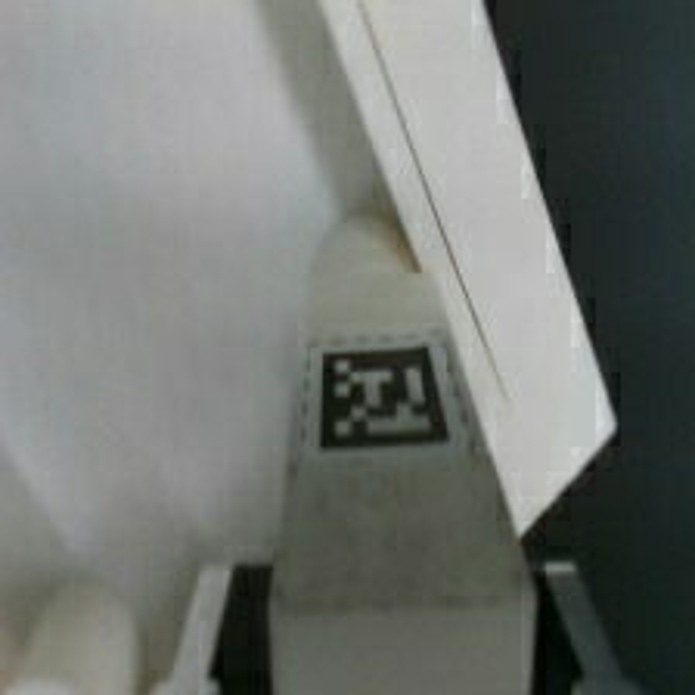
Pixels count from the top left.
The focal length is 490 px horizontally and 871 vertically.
Measure the straight-line distance from pixel (653, 308) to pixel (622, 581).
[A] 1.3 cm
[B] 0.6 cm
[C] 2.7 cm
[D] 5.7 cm
Answer:
D
So how far away from us is pixel (76, 48) in this picture?
[A] 38.7 cm
[B] 7.4 cm
[C] 22.3 cm
[D] 12.9 cm
Answer:
D
Let me know the depth of pixel (259, 538).
[A] 8.3 cm
[B] 16.3 cm
Answer:
B
How far into the scene is pixel (653, 308), counting from the camera?
[A] 15.0 cm
[B] 9.0 cm
Answer:
A
How far is pixel (522, 488) from where the picture was taken?
[A] 37.4 cm
[B] 7.6 cm
[C] 13.0 cm
[D] 22.0 cm
Answer:
C
